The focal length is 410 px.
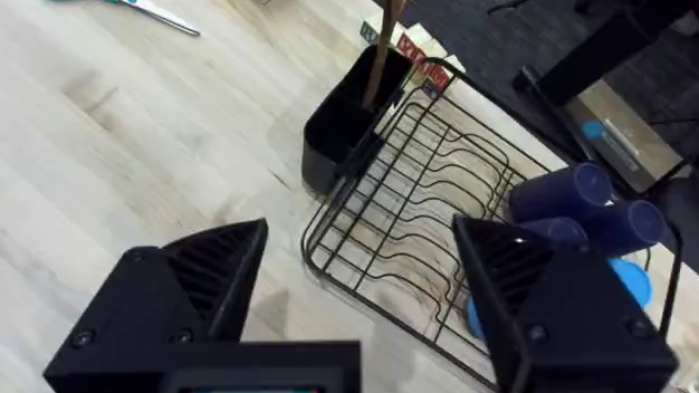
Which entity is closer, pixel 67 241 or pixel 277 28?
pixel 67 241

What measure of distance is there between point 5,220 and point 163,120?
0.18 metres

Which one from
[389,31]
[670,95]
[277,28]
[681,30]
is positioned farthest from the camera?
[681,30]

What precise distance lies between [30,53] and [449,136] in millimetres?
527

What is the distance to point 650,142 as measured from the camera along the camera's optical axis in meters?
1.73

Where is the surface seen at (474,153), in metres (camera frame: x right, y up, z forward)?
(0.178, 0.062, 0.579)

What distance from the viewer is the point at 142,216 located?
449 millimetres

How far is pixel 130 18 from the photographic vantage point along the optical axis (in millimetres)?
515

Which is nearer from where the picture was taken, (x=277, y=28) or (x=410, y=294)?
(x=410, y=294)

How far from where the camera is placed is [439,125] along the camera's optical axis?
0.58 m

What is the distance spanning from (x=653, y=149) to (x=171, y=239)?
1.98 metres

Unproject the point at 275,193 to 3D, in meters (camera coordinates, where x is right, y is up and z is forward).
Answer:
(-0.089, 0.003, 0.491)

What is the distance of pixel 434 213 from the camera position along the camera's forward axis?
53.7 cm

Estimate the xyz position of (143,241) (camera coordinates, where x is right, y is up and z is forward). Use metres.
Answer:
(-0.221, -0.049, 0.442)

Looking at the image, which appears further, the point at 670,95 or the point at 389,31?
the point at 670,95

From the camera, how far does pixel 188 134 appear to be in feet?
1.60

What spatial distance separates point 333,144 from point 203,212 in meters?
0.17

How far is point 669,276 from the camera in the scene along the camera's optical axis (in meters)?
0.60

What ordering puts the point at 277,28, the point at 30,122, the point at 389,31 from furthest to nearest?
the point at 277,28, the point at 30,122, the point at 389,31

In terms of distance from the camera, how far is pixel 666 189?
50.01 inches

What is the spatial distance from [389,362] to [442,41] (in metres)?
1.64

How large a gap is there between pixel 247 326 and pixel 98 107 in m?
0.30

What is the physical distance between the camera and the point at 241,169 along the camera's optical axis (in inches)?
19.31
